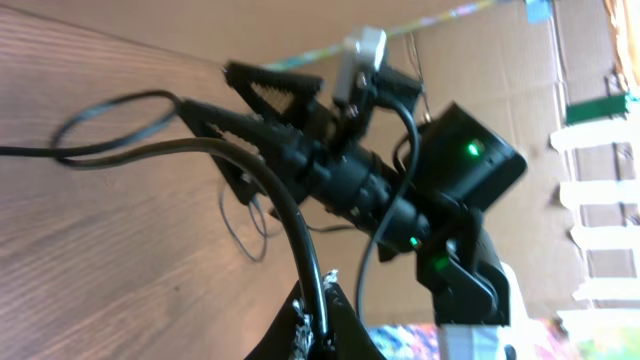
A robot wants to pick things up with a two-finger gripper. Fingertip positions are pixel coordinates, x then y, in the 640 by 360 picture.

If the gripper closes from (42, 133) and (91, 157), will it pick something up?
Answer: No

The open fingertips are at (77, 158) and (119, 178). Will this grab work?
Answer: No

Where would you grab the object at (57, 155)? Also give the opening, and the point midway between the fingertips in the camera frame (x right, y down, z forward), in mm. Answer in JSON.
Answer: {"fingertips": [[61, 179], [65, 139]], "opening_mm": 52, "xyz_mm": [-314, -26, 393]}

